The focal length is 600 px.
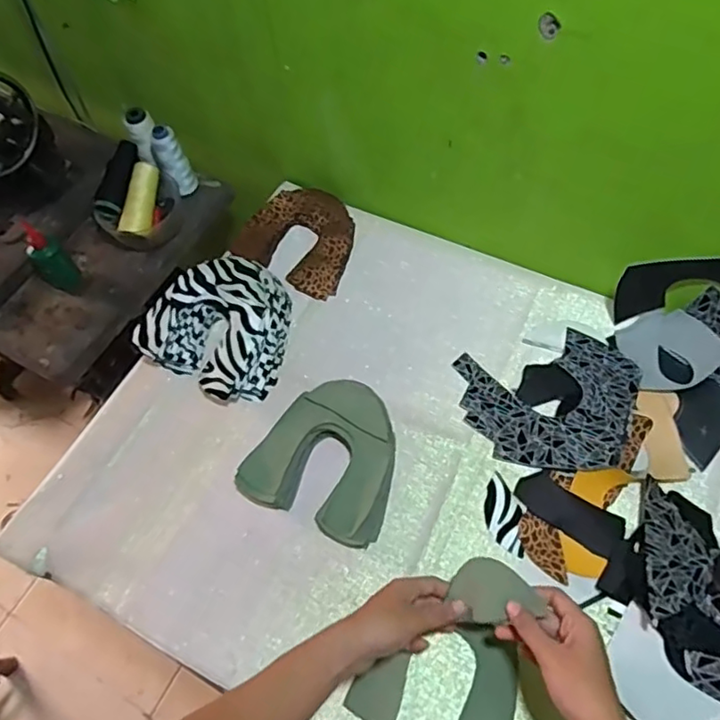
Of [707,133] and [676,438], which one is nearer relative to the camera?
[707,133]

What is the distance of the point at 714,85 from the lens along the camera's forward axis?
0.515 m

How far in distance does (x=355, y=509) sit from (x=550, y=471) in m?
0.218

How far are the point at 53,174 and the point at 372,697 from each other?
82.8 centimetres

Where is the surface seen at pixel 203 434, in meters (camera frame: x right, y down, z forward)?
(-0.188, 0.089, 0.731)

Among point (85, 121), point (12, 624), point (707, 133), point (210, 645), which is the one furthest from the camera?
point (12, 624)

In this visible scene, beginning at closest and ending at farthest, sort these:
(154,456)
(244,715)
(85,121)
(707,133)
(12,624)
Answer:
1. (244,715)
2. (707,133)
3. (154,456)
4. (85,121)
5. (12,624)

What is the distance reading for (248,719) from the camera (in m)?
0.434

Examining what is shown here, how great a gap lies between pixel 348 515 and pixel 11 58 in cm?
109.3

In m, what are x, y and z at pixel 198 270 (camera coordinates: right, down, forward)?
(-0.204, -0.113, 0.754)

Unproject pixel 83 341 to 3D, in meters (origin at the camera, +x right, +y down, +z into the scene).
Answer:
(-0.377, -0.026, 0.823)

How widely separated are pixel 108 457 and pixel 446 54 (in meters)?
0.590

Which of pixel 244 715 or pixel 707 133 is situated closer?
pixel 244 715

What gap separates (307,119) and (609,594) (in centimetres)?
65.7

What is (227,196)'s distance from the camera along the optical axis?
93.2cm

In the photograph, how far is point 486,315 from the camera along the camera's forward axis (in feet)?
2.534

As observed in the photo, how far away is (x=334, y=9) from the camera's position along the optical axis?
0.629 meters

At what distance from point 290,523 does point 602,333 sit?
0.445 m

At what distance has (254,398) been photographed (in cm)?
75.1

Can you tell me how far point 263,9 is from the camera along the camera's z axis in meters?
0.672

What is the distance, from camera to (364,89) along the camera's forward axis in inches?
27.60

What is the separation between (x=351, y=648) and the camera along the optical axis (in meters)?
0.504
